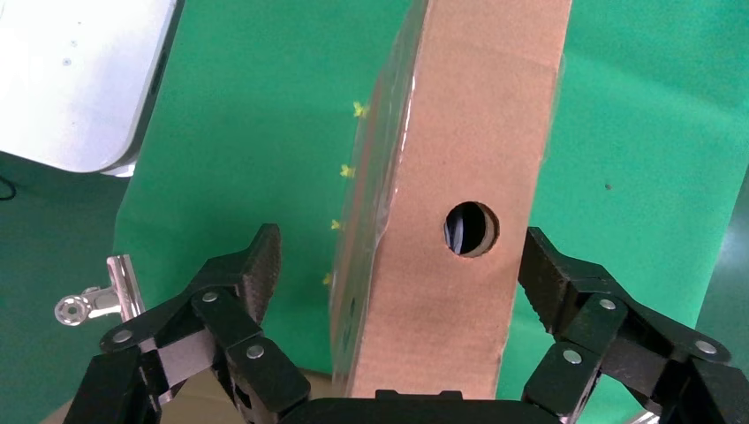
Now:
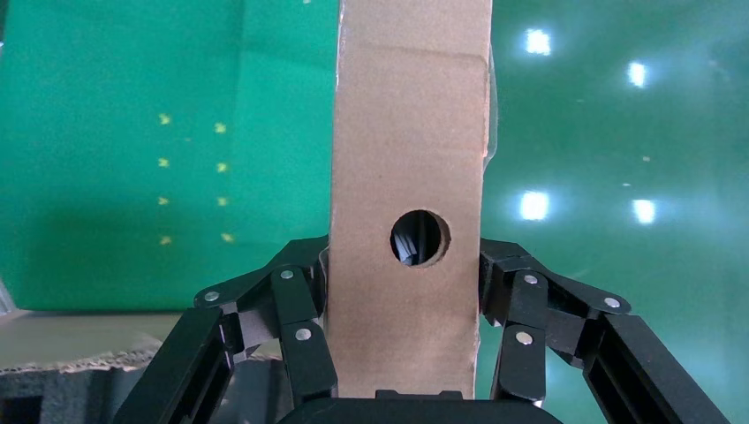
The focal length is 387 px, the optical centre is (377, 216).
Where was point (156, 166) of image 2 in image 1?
[334, 173]
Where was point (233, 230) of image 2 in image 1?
hidden
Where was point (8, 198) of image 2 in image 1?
[159, 189]
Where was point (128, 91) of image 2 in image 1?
[317, 61]
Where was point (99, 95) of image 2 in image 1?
[281, 64]
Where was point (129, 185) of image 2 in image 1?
[296, 193]
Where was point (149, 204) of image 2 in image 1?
[316, 224]
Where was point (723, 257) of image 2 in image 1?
out of view
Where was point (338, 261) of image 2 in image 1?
moved
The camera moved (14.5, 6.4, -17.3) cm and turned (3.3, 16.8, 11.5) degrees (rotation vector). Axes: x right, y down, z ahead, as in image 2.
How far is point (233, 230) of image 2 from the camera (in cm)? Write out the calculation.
Same point in image 1: hidden, so can't triangulate
Estimated depth ≈ 53.4 cm
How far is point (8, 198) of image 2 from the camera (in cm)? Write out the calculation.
Same point in image 1: (159, 189)
Lens distortion: small
Without the rotation = (159, 189) rotated by (-3.3, -16.8, -11.5) degrees = (-25, 276)
Disparity in y = 276 - 198 = 78 px
Pixels from centre = 276 - 216 = 60 px
Depth = (focal length * move down - pixels from centre * move ahead) / disparity = (387 * 6.4 - 60 * (-17.3)) / 78 = (2476.8 - (-1038)) / 78 = 3514.8 / 78 = 45.1 cm
